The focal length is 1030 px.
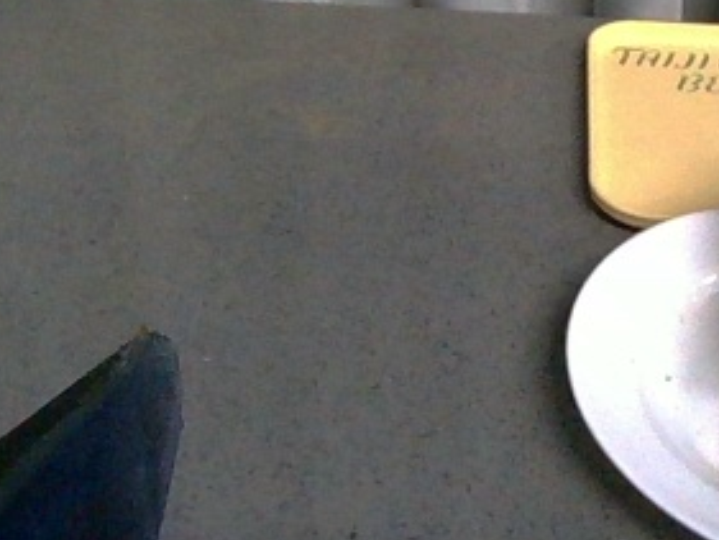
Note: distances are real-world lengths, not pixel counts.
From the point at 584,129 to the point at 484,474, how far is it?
26.7 cm

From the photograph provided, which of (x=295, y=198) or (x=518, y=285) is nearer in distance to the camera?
(x=518, y=285)

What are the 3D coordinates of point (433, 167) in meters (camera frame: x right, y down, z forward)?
(0.042, -0.057, 0.569)

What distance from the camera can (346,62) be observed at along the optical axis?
0.683 metres

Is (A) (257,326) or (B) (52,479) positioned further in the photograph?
(A) (257,326)

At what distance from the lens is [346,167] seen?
22.62 inches

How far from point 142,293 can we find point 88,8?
357 millimetres

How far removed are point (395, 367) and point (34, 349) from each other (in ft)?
0.523

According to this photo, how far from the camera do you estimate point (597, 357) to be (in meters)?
0.404

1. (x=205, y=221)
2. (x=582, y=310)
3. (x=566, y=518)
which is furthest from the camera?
(x=205, y=221)

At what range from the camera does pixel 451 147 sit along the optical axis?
0.586 meters

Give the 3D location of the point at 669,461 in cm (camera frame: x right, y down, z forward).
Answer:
(11.3, 7.0, 37.2)

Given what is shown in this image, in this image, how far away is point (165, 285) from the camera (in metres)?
0.504

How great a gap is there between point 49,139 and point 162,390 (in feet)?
1.803

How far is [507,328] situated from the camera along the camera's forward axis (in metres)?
0.461

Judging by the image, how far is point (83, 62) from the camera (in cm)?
70.4

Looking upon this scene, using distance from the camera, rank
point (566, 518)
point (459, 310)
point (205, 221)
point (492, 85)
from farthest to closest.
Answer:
point (492, 85)
point (205, 221)
point (459, 310)
point (566, 518)

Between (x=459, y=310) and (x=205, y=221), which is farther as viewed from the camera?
(x=205, y=221)

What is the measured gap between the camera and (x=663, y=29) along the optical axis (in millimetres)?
683

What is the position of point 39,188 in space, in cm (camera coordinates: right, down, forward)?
(-17.1, -4.6, 57.6)

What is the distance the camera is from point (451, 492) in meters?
0.392

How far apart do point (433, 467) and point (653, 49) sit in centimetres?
38.1

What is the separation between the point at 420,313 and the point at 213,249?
4.56 inches
